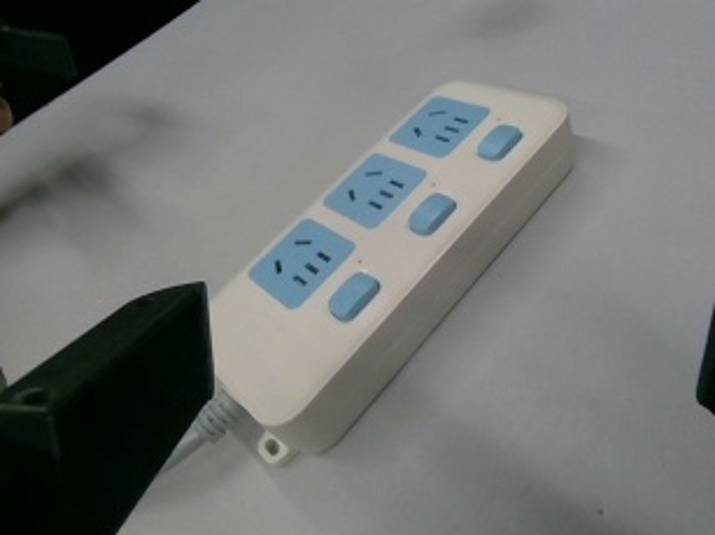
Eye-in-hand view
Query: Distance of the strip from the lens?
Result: 0.181m
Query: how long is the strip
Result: 0.181m
